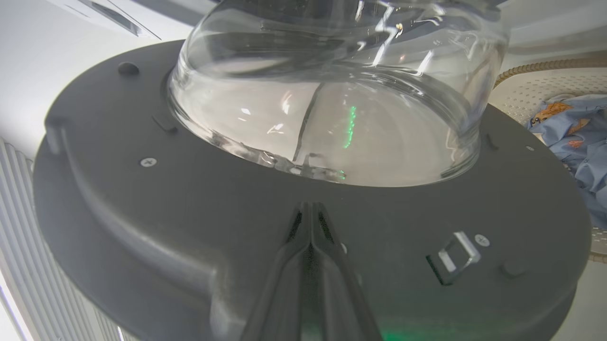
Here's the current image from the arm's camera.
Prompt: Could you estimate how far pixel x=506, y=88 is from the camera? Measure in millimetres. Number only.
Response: 391

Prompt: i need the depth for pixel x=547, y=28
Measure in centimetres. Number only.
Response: 25.1

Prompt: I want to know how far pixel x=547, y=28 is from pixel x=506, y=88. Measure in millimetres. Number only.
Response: 158

